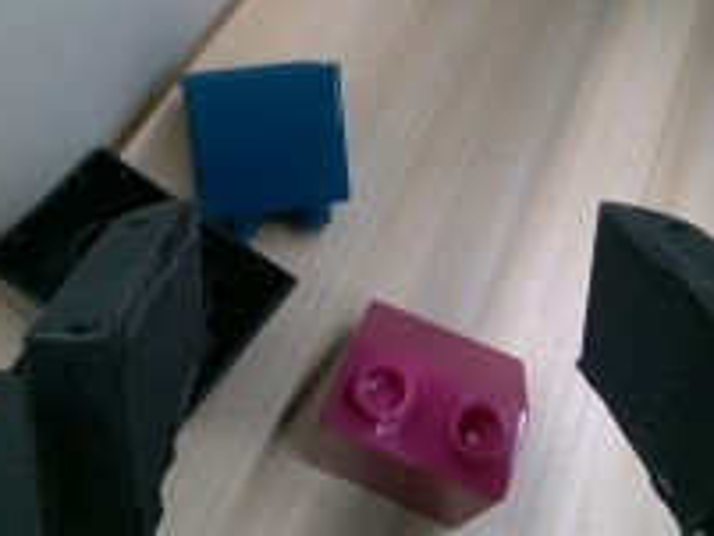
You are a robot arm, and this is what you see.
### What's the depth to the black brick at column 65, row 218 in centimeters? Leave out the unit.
14

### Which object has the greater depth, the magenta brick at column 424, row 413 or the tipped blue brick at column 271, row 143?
tipped blue brick

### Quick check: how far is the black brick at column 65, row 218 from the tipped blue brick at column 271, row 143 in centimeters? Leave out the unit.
4

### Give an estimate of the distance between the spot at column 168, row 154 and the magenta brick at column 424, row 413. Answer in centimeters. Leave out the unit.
9

